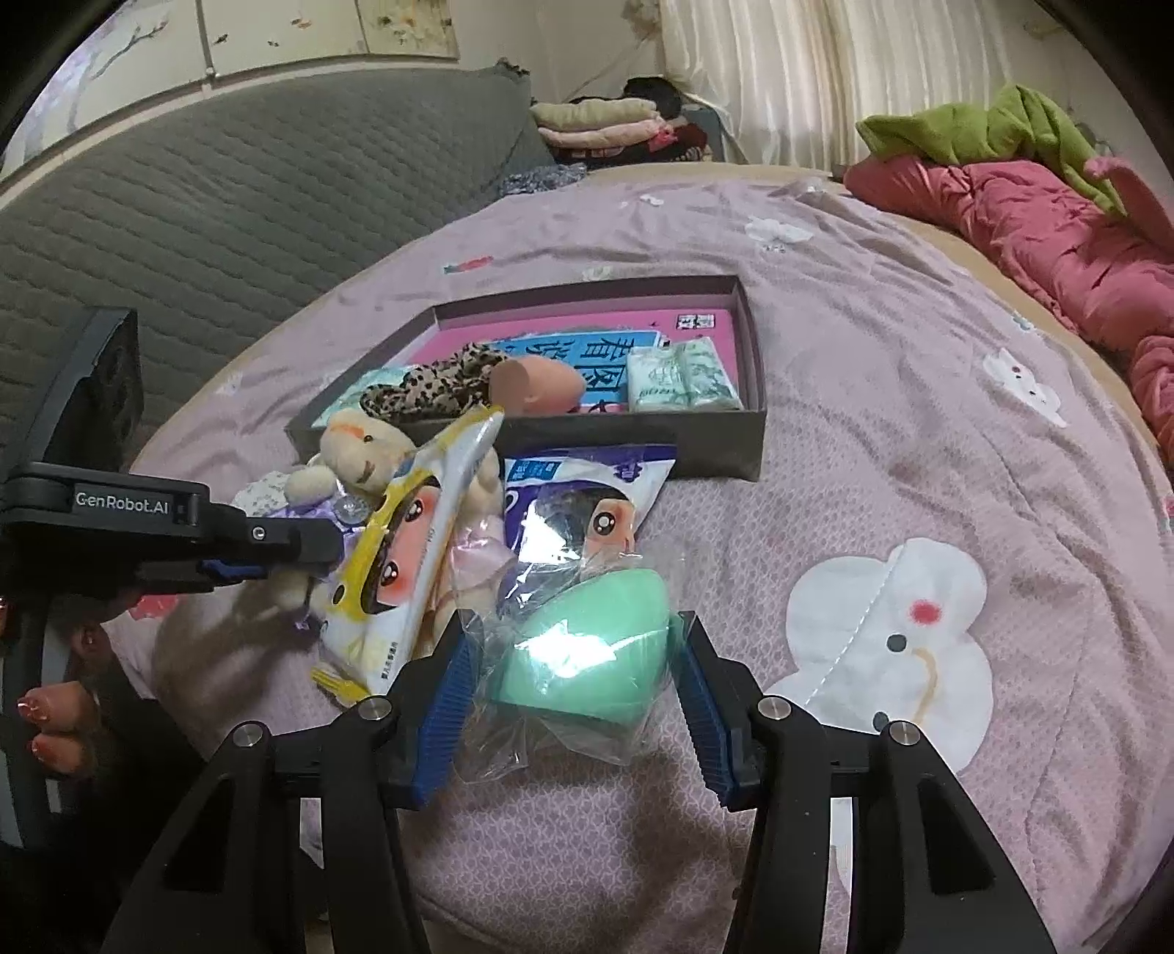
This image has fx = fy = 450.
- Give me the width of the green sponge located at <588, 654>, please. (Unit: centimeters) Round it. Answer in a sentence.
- The green sponge located at <588, 654> is roughly 4 centimeters across.
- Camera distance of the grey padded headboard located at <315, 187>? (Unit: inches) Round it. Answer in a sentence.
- The distance from the camera to the grey padded headboard located at <315, 187> is 25 inches.
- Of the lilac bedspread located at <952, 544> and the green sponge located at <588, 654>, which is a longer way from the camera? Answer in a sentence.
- Between the green sponge located at <588, 654> and the lilac bedspread located at <952, 544>, the one that lies farther from the camera is the lilac bedspread.
